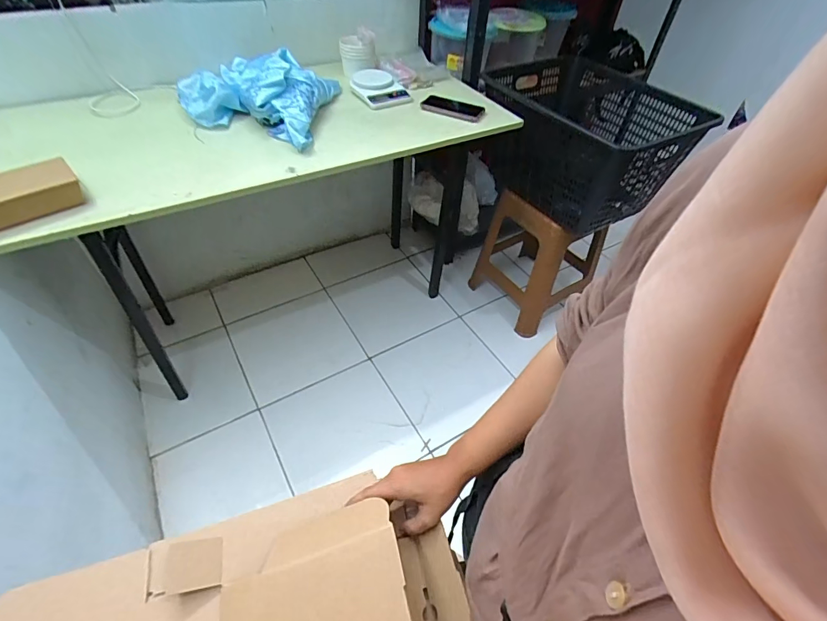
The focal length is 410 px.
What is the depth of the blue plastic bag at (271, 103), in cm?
98.6
